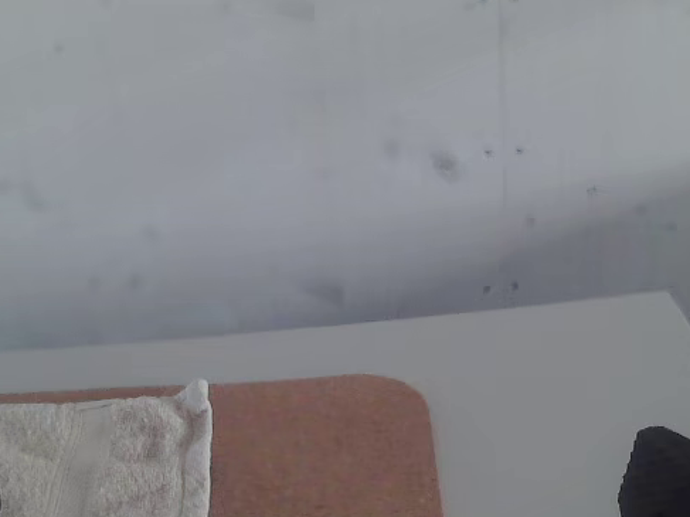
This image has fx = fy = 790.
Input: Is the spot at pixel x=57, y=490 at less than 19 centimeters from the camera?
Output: no
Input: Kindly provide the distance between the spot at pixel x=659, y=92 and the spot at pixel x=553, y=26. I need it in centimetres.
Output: 13.9 centimeters
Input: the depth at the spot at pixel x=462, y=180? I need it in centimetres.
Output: 76.7 centimeters
